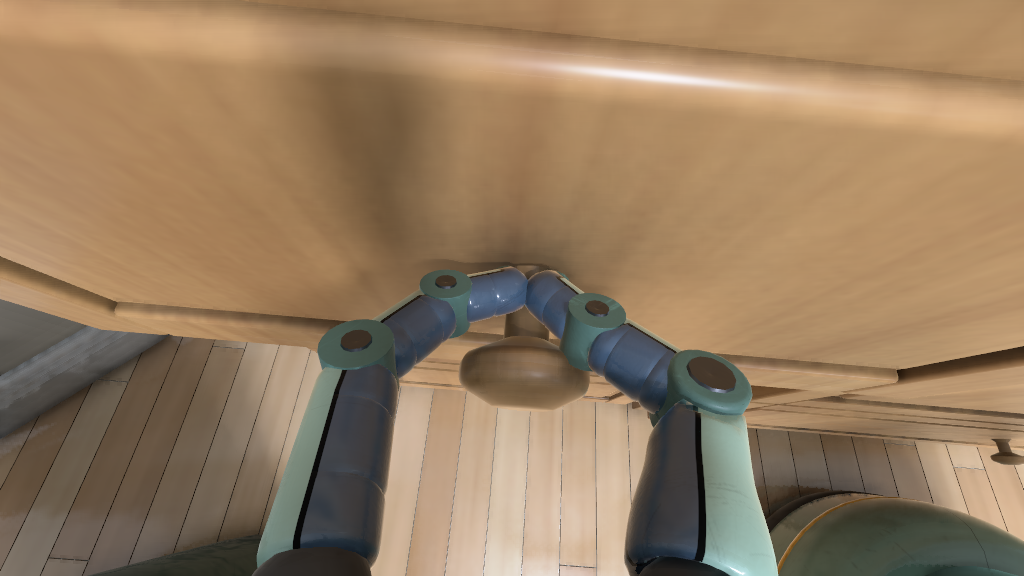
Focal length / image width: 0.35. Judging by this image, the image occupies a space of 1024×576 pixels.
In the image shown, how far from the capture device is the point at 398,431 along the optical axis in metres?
0.653

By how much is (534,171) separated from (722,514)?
0.051m

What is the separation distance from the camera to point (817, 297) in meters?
0.096

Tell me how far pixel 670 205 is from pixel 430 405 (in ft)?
2.188

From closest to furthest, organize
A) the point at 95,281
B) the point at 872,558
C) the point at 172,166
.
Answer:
the point at 172,166
the point at 95,281
the point at 872,558

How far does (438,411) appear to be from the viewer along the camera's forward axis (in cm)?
66.9

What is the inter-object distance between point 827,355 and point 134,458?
2.959 feet

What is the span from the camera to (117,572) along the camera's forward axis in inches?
14.10

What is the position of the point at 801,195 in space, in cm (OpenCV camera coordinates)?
(4.6, -1.5, 6.1)

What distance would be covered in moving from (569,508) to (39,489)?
2.716ft

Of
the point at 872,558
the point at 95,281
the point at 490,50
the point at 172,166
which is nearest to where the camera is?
the point at 490,50

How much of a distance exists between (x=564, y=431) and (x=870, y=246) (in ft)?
2.125

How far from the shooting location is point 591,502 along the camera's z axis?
62.7cm

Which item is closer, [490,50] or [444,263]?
[490,50]

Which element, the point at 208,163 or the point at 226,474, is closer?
the point at 208,163

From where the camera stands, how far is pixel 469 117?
5.2 cm

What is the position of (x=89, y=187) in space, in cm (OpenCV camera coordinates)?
(-8.2, -2.0, 7.5)

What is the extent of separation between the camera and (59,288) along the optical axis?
14.3 cm

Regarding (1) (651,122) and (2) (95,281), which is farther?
(2) (95,281)

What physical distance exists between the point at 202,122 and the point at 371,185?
24 mm

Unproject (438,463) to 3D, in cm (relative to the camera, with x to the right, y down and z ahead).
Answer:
(-12.2, 29.2, 63.7)

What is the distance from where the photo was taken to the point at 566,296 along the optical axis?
7.8 cm

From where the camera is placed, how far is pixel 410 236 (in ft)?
0.272
